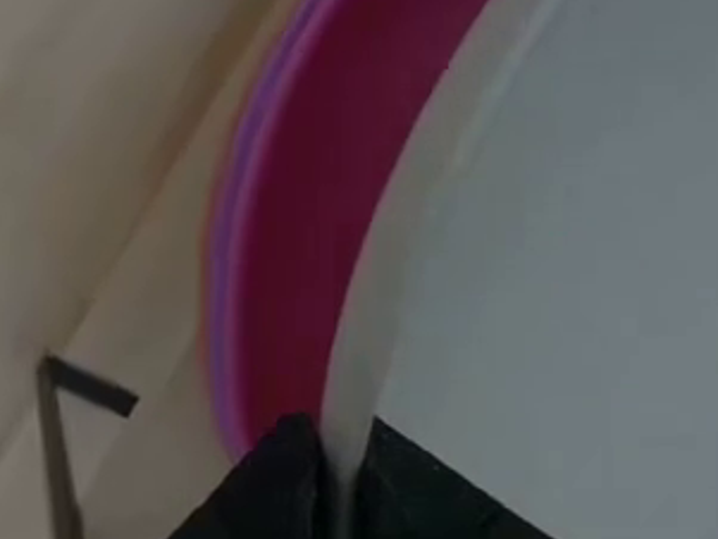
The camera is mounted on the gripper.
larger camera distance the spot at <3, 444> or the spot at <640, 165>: The spot at <3, 444>
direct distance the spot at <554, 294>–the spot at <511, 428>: 0.9in
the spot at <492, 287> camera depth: 4.5in
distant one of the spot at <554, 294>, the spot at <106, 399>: The spot at <106, 399>
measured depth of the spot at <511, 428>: 4.9in
